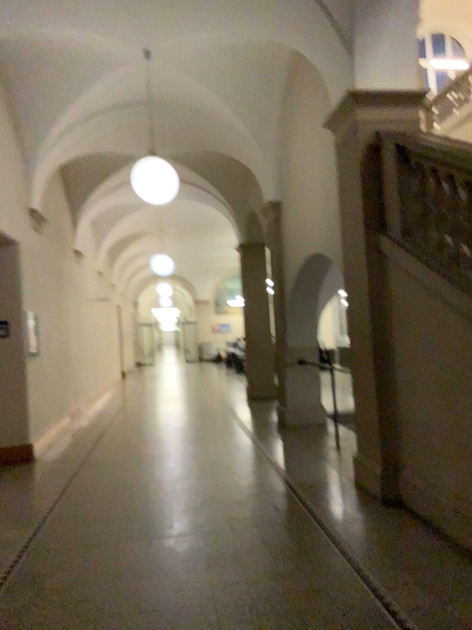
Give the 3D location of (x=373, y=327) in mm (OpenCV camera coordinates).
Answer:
(1138, 157, 4328)

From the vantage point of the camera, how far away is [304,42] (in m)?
4.74

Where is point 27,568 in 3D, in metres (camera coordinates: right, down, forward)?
(-1.31, 1.64, 3.33)

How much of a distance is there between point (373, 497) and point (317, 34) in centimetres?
401

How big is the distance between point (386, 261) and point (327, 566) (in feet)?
7.48

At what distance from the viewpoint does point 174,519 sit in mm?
4062

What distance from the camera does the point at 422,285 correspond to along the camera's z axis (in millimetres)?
3666

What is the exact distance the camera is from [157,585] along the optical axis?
9.91 ft

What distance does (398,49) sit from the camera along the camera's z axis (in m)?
4.30

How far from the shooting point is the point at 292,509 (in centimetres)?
417

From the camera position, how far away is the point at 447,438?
342 cm

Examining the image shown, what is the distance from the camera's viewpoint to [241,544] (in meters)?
3.54

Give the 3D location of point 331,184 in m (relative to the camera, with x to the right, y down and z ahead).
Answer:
(0.92, -1.17, 4.99)

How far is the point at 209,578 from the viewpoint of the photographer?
3.07 m

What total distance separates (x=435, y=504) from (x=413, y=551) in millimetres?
404

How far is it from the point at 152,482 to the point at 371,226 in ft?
10.1

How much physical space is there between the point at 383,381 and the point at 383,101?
2290 mm

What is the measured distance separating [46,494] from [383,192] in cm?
393
